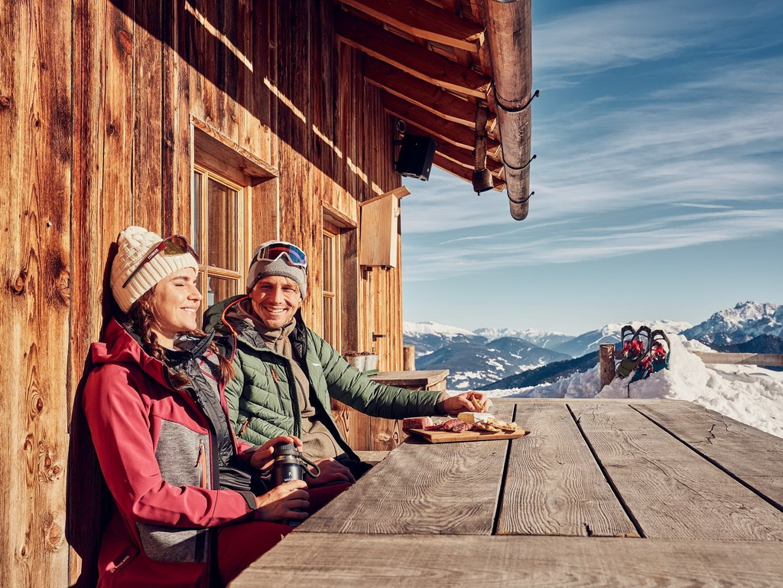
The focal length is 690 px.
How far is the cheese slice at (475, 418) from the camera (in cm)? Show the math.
Endpoints: (456, 416), (494, 418)
True size ≈ 13.4 cm
Size in the image = √((494 − 456)² + (418 − 416)²) = 38 px
Depth = focal length × true size ÷ size in the image = 690 × 13.4 ÷ 38 = 243.3 cm
